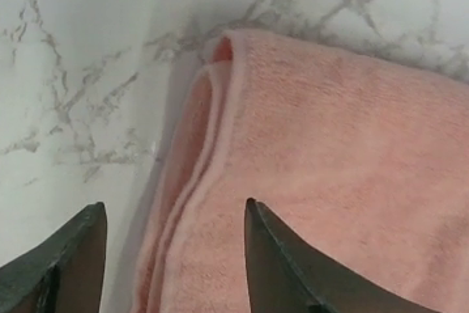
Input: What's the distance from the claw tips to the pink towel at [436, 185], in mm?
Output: 158 millimetres.
